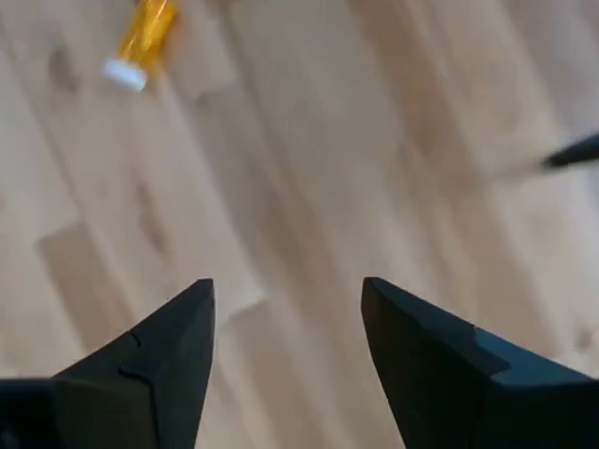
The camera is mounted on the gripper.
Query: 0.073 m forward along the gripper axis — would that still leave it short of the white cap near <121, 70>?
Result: yep
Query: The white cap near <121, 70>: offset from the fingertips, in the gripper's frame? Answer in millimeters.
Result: left 95 mm; up 58 mm; forward 174 mm
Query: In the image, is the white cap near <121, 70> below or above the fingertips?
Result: above
